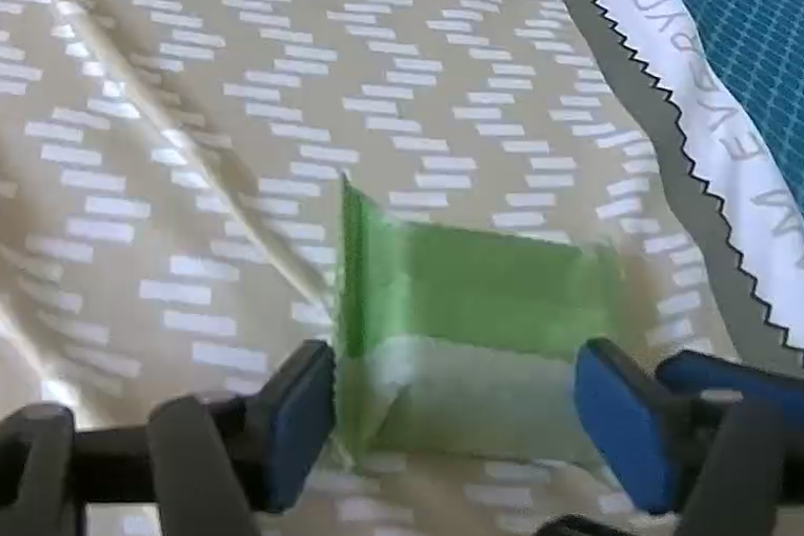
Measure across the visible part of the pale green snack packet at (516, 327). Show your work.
Real size ≈ 5.9 cm
Opposite edges: (337, 320), (617, 332)
Apparent size = √((617 - 337)² + (332 - 320)²) = 280 px
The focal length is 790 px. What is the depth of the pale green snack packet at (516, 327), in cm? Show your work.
Distance = focal length · real size / apparent size = 790 · 5.9 / 280 = 16.6 cm
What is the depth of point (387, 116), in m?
0.225
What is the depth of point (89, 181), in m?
0.172
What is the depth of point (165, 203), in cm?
17.6
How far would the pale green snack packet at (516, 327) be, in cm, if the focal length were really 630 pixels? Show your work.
Distance = focal length · real size / apparent size = 630 · 5.9 / 280 = 13.3 cm
